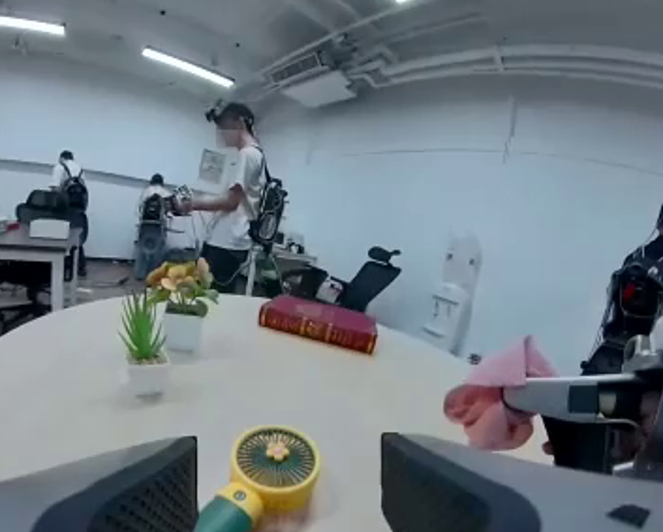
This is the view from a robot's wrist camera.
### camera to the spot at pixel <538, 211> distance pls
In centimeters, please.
Looks like 232.2 cm.

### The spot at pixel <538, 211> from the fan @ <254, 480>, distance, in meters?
That's roughly 2.938 m.

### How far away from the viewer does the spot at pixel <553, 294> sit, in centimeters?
The depth is 215.2 cm.

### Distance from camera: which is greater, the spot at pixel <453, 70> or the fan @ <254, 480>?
The spot at pixel <453, 70> sits farther back.

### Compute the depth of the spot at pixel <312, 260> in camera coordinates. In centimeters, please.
I'd say 383.4 cm.

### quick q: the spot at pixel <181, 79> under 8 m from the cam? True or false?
true

